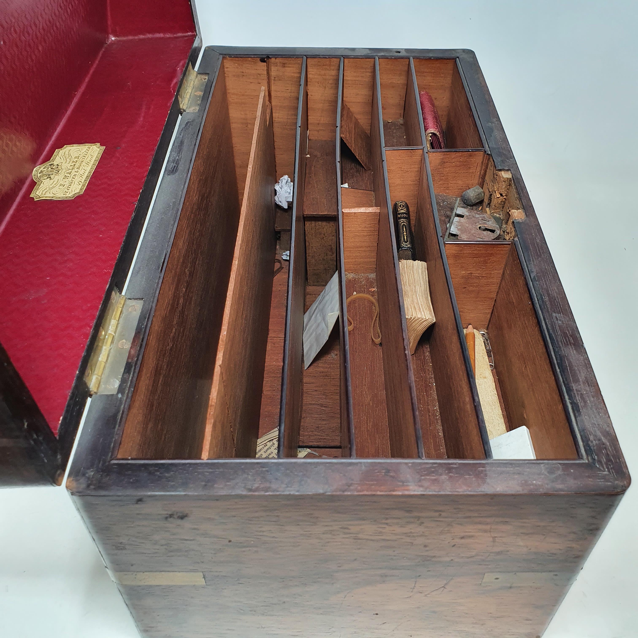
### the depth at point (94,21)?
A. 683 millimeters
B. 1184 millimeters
A

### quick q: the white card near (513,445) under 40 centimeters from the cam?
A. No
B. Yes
A

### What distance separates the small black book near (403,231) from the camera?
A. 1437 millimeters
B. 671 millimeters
B

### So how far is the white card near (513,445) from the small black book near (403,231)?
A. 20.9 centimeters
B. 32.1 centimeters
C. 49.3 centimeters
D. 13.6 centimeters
A

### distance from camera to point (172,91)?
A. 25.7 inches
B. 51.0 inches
A

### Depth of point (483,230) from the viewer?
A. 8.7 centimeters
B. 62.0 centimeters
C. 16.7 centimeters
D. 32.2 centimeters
B

